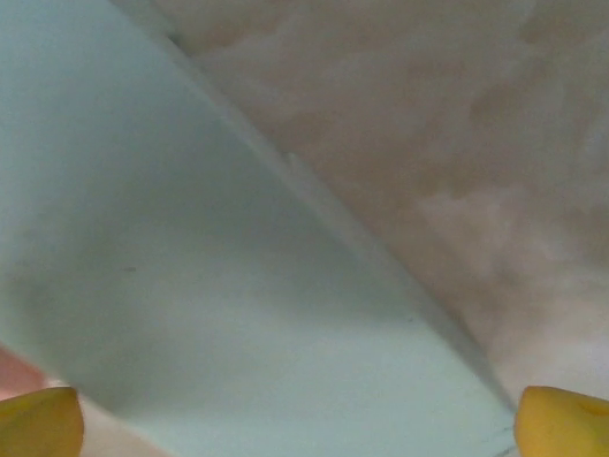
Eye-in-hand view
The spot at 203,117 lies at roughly 7.3 cm from the camera.
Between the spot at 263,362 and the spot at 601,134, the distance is 8.7 cm.
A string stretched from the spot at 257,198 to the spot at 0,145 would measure 4.2 cm.
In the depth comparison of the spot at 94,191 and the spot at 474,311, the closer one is the spot at 94,191.
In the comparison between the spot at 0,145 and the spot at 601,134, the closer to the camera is the spot at 0,145.
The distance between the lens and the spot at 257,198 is 7.9 cm.
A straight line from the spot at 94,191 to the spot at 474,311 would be 9.2 cm long.
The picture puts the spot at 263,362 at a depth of 9.2 cm.
